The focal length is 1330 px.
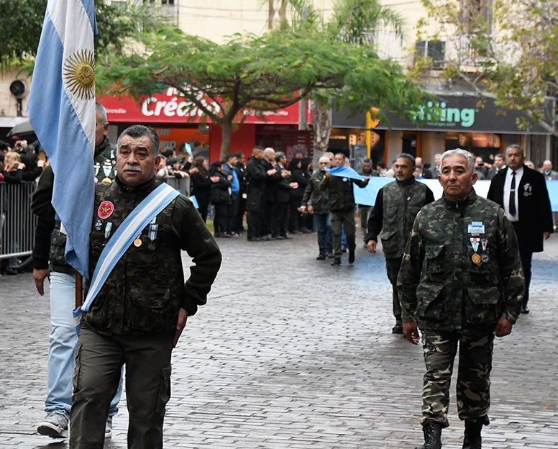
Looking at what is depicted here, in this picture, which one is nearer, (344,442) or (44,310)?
(344,442)

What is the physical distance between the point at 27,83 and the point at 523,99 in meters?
17.1

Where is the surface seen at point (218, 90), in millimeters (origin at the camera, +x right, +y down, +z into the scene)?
(-1486, -3320, 32769)

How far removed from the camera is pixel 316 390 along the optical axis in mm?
9623

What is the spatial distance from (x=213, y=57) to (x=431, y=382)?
23.9 m

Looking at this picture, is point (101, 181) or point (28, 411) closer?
point (101, 181)

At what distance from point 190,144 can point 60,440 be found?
3562cm

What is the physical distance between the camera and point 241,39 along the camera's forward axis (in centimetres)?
3263

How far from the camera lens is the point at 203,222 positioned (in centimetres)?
617

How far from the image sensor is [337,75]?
104 ft

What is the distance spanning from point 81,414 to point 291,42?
26014 mm

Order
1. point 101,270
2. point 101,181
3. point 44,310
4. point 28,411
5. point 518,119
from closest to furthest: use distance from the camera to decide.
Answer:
point 101,270 → point 101,181 → point 28,411 → point 44,310 → point 518,119

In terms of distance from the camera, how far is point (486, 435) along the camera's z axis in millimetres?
8096

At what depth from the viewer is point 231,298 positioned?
16.0m

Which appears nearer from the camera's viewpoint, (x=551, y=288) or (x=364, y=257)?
(x=551, y=288)

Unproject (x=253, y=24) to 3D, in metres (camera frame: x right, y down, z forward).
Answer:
(-0.86, -6.74, 44.49)

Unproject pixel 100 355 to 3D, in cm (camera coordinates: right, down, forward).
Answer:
(-82, 60, 606)

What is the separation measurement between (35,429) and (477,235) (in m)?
2.90

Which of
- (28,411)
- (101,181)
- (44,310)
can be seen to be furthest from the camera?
(44,310)

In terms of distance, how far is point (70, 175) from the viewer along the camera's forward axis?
6584 mm

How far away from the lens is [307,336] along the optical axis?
12645 millimetres

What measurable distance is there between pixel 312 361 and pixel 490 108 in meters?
38.9

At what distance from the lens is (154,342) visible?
608 centimetres
